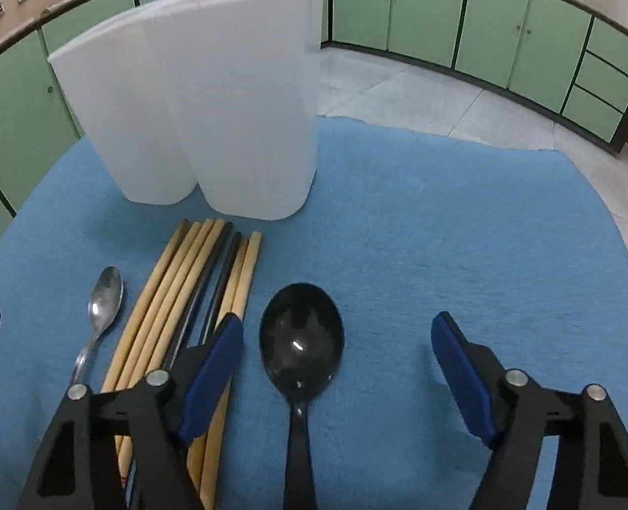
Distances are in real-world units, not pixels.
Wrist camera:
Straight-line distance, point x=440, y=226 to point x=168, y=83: 16.3 centimeters.
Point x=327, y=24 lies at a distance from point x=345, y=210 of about 219.6 centimeters.
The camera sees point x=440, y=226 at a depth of 16.9 centimeters.
